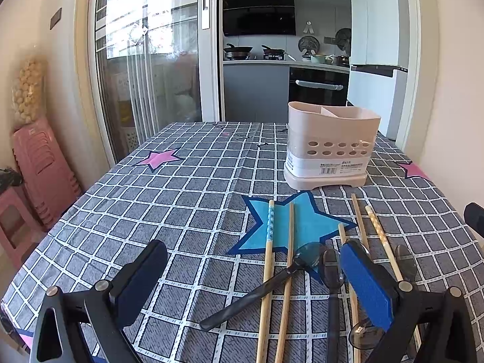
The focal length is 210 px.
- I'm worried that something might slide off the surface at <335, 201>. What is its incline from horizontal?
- 0 deg
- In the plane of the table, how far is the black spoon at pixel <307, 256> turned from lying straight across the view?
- 40 deg
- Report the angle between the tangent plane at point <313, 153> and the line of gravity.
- 2 deg
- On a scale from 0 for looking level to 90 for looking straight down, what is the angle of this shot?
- 32 deg
